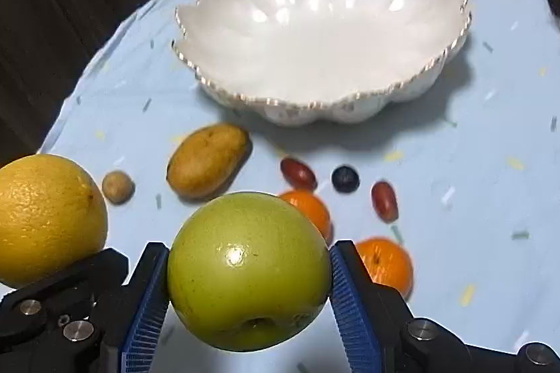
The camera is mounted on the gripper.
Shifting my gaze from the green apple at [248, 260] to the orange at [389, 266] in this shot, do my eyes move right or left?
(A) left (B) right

B

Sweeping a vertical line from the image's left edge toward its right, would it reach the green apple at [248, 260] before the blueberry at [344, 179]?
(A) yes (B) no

A

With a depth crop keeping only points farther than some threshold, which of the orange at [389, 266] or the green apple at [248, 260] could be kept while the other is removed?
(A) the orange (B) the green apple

A

